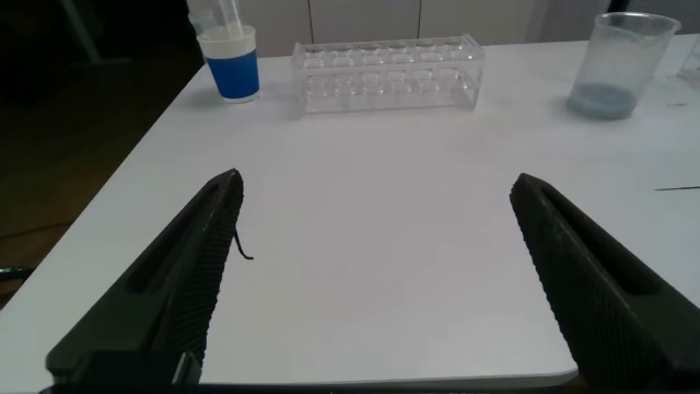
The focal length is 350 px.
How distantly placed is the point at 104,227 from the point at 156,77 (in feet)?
9.198

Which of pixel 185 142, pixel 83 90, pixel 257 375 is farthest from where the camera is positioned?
pixel 83 90

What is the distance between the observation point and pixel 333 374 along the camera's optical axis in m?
0.217

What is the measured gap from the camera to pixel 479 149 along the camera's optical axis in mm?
396

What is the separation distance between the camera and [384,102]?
0.469 metres

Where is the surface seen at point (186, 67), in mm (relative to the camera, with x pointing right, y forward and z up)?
(-1247, 2789, 1020)

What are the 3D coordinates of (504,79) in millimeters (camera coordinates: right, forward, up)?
(245, 534, 177)

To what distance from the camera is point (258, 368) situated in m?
0.222

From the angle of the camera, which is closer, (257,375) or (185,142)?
(257,375)

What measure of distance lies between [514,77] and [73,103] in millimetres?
2855

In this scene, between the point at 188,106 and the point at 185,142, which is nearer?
the point at 185,142

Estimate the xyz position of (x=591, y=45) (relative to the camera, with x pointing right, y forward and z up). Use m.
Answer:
(0.288, 0.408, 0.175)

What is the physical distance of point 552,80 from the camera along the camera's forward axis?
1.718ft

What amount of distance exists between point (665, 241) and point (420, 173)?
0.208 metres

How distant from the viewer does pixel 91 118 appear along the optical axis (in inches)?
87.38

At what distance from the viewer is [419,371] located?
0.215 m

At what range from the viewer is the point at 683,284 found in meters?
0.254

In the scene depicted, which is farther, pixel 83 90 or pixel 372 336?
pixel 83 90

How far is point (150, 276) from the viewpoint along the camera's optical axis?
0.079m

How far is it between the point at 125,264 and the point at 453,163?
324 millimetres

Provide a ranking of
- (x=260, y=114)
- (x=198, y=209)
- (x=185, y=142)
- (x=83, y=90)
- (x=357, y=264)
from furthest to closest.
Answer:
(x=83, y=90)
(x=260, y=114)
(x=185, y=142)
(x=357, y=264)
(x=198, y=209)

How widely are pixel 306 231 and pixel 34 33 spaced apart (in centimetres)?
355.1

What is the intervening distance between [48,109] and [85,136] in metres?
0.600
